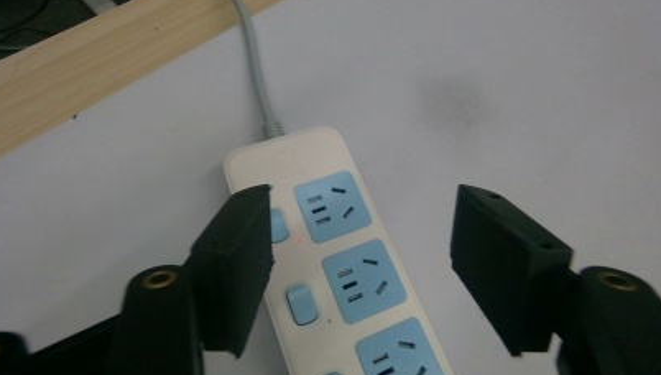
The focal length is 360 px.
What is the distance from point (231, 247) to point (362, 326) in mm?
118

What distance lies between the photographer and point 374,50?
27.9 centimetres

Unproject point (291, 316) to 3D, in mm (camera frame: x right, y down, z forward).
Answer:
(-18, 61, 167)

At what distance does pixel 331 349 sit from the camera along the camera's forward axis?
163 mm

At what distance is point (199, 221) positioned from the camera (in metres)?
0.21

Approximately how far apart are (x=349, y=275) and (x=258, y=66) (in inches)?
6.40

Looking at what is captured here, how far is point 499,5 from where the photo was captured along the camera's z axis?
0.32 meters

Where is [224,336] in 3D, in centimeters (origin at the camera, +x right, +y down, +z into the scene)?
(-2.1, 3.0, 7.1)

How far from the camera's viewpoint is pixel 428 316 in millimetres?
205

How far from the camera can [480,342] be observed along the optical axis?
0.664ft

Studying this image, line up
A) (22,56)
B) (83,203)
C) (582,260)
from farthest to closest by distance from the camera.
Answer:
(22,56)
(582,260)
(83,203)

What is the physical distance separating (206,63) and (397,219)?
0.17 meters

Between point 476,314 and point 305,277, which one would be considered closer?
point 305,277

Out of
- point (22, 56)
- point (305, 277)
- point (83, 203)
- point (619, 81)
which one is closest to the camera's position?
point (305, 277)

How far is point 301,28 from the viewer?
27.9cm

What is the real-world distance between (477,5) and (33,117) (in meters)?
0.36

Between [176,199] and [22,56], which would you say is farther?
[22,56]

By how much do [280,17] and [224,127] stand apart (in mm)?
109

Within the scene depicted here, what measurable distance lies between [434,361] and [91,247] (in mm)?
192

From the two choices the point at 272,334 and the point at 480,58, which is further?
the point at 480,58

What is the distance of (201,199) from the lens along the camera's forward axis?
21.6cm

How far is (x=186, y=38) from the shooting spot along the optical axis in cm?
28.7

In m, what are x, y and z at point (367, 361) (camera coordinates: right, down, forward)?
(0.017, 0.080, 0.163)
